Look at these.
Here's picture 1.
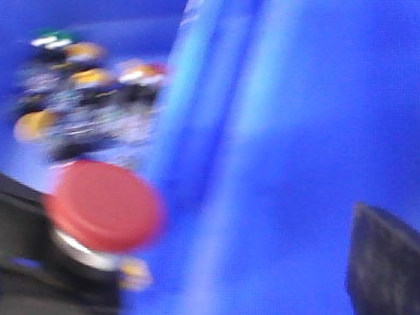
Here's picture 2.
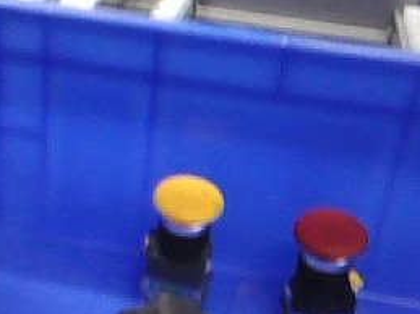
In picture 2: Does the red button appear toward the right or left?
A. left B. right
B
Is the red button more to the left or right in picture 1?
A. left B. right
A
